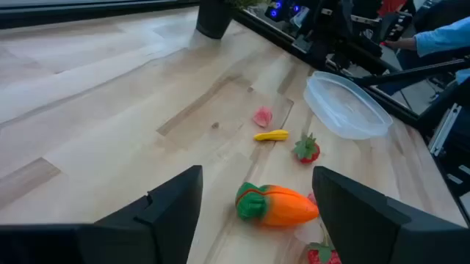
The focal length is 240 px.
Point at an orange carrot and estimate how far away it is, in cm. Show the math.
Position in the image: (277, 205)
Edge pixels: (275, 227), (279, 186)
Span in pixels = sqrt((279 - 275)**2 + (227 - 186)**2) = 41 px
Real span ~ 4.1 cm
Depth = focal length * real span / span in pixels = 240 * 4.1 / 41 = 24.0 cm
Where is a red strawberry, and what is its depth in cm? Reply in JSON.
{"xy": [307, 149], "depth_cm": 33.3}
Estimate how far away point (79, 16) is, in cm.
37.5
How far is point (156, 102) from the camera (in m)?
0.318
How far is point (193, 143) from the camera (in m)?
0.293
